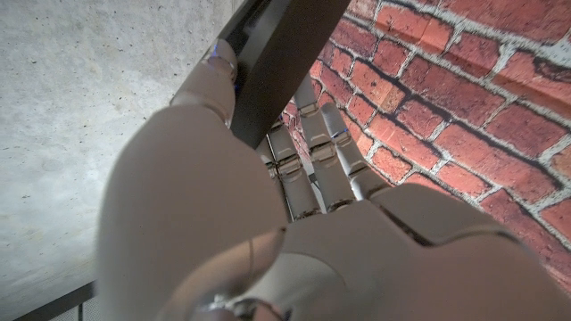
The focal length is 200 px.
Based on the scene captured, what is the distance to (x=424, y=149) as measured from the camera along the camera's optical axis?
47.1 cm

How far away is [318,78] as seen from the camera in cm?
73.2

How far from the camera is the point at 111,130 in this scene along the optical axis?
0.711m

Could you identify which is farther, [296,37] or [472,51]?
[472,51]

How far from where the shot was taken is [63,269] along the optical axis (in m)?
0.962

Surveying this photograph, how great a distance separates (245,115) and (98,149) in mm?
886

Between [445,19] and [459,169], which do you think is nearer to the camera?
[445,19]

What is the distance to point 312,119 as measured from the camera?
124 millimetres

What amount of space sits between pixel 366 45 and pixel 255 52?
21.66 inches

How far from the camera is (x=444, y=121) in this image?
42.5cm

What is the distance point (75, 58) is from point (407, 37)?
870 mm

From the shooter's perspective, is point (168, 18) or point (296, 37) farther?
point (168, 18)

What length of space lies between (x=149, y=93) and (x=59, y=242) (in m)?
0.751

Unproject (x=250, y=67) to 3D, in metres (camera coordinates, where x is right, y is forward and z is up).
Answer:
(-0.017, 0.108, 0.049)

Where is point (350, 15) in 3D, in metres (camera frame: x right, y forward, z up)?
(0.194, 0.557, 0.387)

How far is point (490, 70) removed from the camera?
0.358 metres

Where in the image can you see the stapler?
(277, 62)

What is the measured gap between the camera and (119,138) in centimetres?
74.1
